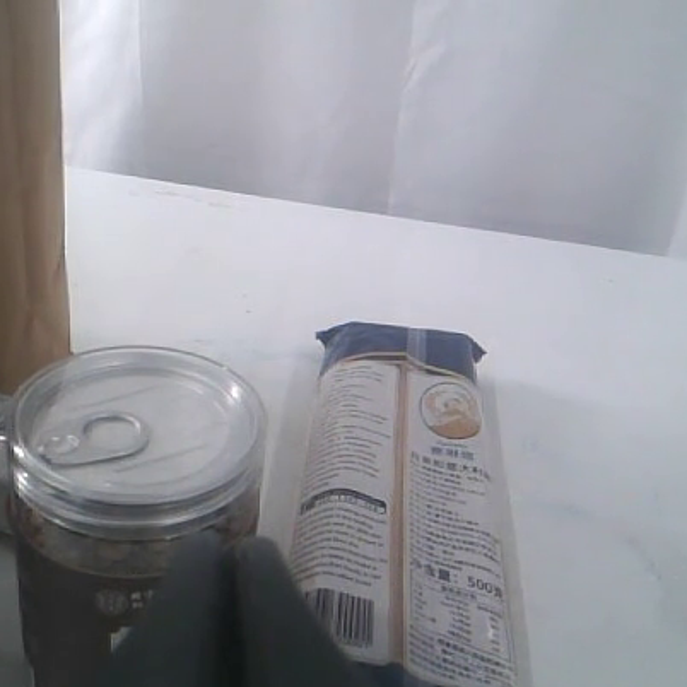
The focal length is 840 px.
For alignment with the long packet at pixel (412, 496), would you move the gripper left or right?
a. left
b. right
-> b. right
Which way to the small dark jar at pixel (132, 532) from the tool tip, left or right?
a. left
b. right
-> a. left
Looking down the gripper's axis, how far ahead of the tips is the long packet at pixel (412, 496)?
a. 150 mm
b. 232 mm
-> b. 232 mm
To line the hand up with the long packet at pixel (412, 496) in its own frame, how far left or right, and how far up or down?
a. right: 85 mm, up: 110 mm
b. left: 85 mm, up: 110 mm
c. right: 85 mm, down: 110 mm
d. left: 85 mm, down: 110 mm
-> c. right: 85 mm, down: 110 mm
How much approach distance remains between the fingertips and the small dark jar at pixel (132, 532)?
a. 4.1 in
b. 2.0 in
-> a. 4.1 in
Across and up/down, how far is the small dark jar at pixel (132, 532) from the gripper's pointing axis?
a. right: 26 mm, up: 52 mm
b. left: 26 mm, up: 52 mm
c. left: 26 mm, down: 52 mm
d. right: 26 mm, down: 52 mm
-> c. left: 26 mm, down: 52 mm
